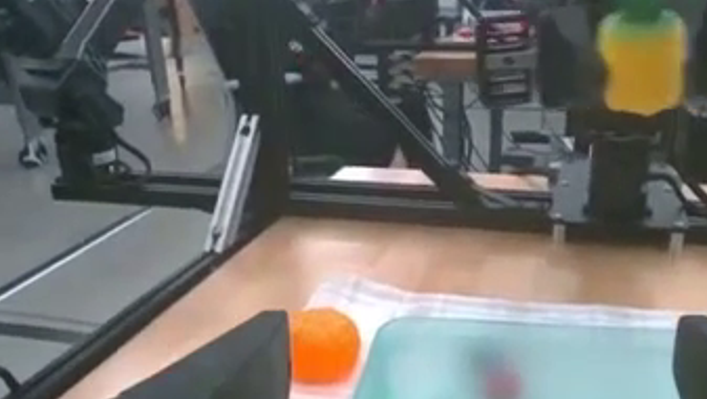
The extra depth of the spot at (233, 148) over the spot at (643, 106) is 36.8 cm.
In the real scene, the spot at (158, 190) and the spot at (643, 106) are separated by 59.3 cm, point to point.
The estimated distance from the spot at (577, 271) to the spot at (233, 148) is 36.6 cm.
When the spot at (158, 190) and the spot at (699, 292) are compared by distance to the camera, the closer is the spot at (699, 292).
